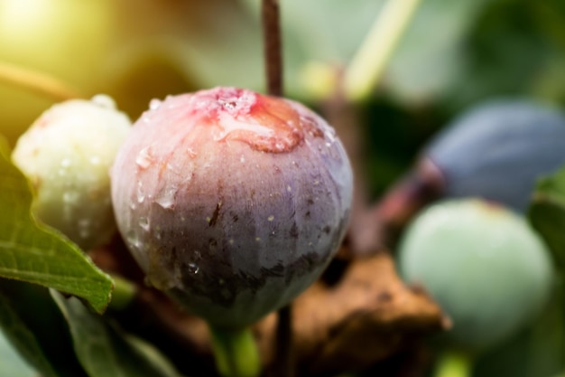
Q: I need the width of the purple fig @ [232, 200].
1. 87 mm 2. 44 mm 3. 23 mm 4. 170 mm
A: 2
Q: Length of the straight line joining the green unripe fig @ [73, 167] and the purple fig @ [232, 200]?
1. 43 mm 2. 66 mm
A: 1
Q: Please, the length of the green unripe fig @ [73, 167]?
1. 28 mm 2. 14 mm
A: 1
